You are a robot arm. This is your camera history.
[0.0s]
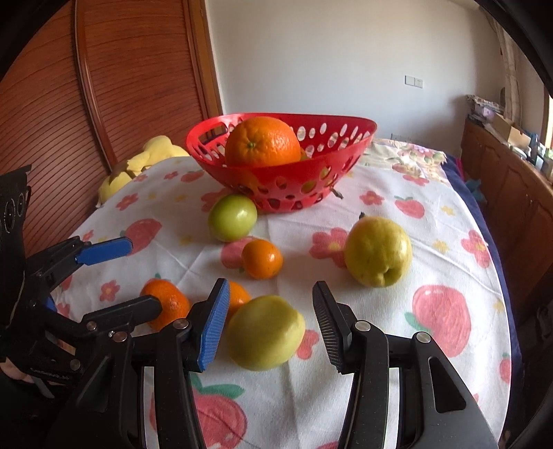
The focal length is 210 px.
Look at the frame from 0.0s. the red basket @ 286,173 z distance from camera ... 0.175 m
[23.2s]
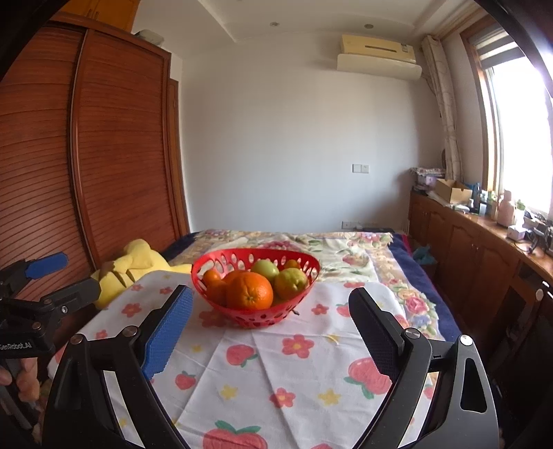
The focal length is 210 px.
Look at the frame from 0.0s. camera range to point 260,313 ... 0.121 m
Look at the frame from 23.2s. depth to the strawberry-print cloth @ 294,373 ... 0.265 m
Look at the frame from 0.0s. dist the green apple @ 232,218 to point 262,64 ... 2.099 m
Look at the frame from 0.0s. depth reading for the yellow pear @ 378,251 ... 0.139 m
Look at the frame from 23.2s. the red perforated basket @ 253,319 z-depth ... 0.320 m
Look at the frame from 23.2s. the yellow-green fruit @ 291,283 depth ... 0.338 m
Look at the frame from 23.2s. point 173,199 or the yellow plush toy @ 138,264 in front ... the yellow plush toy @ 138,264
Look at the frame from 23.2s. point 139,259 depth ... 0.716 m
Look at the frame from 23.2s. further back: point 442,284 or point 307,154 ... point 307,154
